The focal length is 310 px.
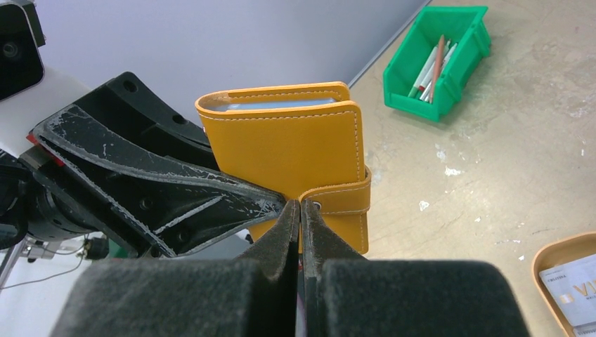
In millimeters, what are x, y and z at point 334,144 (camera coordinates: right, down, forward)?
(13, -12, 132)

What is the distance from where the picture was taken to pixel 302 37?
65.8 centimetres

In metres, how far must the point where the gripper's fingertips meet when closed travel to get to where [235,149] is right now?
0.041

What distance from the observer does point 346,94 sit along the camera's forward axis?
131 millimetres

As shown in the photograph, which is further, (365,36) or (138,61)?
(365,36)

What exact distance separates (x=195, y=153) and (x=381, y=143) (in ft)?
1.589

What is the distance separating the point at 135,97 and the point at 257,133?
8.8 cm

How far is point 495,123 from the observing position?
473 mm

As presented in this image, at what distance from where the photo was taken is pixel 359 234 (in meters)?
0.164

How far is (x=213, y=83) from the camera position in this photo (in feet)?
2.153

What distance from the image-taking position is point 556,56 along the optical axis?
447 mm

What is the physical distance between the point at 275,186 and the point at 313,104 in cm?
4.7

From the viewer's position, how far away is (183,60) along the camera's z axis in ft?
1.983

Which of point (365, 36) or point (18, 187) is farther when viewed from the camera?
point (365, 36)

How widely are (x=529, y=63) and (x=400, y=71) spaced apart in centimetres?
19.8

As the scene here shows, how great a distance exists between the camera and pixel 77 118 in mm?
148

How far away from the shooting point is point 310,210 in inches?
4.90

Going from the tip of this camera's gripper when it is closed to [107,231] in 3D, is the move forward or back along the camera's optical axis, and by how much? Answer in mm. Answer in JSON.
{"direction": "forward", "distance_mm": 21}

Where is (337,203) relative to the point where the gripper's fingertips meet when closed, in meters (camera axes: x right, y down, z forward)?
(0.018, 0.000, 0.001)

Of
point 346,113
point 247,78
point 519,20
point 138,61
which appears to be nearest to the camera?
point 346,113

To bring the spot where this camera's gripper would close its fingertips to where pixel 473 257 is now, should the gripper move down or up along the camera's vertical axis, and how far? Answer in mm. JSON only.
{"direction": "down", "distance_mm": 105}

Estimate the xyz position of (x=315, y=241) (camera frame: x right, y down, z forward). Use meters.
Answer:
(0.003, 0.020, 0.092)

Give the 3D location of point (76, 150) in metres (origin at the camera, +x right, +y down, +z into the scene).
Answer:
(-0.107, -0.011, 0.142)

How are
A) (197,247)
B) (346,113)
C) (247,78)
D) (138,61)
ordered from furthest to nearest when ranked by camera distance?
(247,78) → (138,61) → (197,247) → (346,113)

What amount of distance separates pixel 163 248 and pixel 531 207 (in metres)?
0.450

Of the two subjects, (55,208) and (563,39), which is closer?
(55,208)

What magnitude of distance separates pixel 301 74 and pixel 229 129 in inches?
24.24
